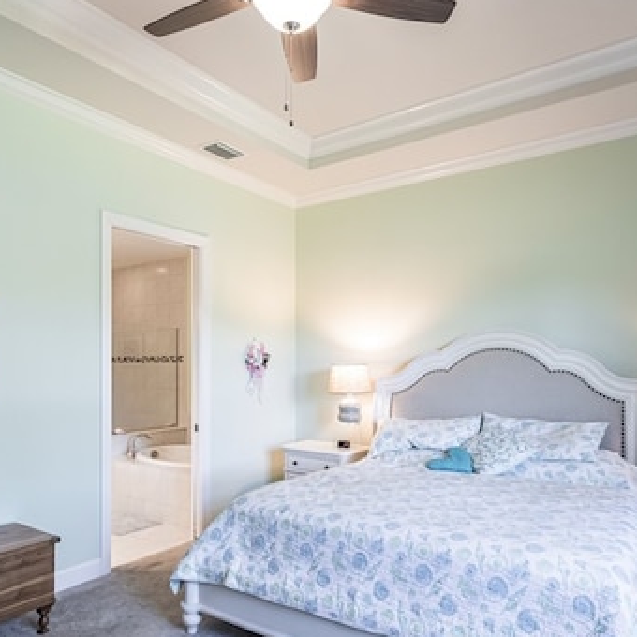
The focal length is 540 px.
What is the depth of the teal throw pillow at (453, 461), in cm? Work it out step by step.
Edge pixels: (425, 464), (474, 468)
Real size ≈ 30.0 cm
Apparent size = √((474 − 425)² + (468 − 464)²) = 49 px
Depth = focal length × real size / apparent size = 540 × 30.0 / 49 = 330.6 cm
